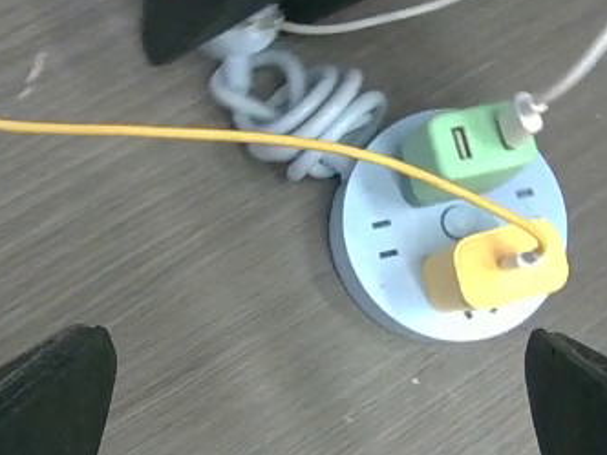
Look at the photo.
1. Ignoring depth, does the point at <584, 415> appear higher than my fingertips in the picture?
No.
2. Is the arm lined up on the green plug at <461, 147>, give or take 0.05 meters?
No.
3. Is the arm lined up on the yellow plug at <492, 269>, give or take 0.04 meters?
No.
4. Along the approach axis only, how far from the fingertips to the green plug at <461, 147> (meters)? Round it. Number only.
0.12
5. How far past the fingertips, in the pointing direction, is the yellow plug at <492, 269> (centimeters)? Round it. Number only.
9
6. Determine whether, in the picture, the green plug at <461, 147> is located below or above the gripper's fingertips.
Above.
